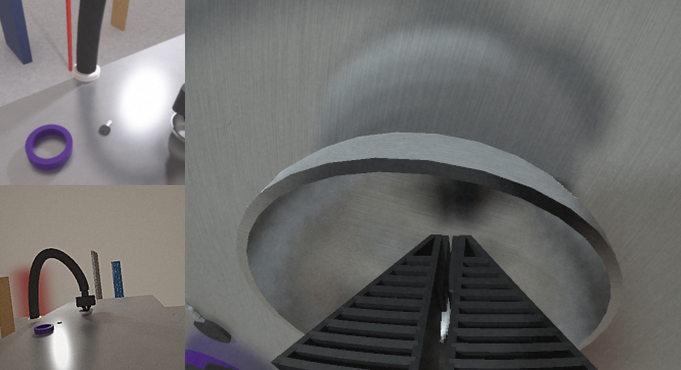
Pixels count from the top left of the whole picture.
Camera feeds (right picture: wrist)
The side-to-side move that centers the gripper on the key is 17 cm left.
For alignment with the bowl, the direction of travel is left.
